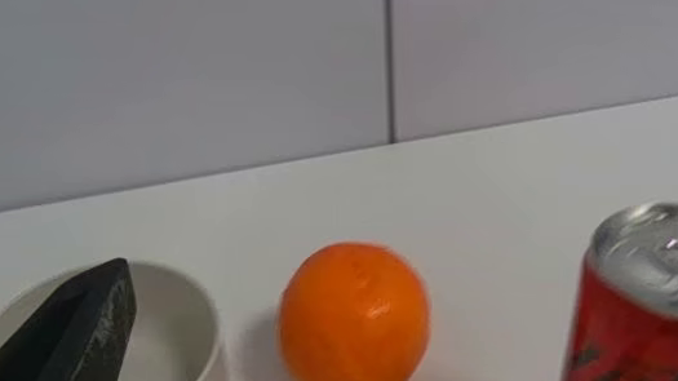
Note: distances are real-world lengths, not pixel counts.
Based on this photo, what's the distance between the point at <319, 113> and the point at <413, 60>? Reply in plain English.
Just about 2.7 inches.

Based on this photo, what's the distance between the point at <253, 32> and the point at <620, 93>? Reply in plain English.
Just about 10.2 inches.

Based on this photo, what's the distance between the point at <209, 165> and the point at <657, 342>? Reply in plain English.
Just about 14.8 inches.

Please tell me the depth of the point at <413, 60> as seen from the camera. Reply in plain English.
Close to 21.5 inches.

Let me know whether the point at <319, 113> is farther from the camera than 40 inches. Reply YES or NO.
NO

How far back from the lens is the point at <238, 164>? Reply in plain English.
It's 22.4 inches away.

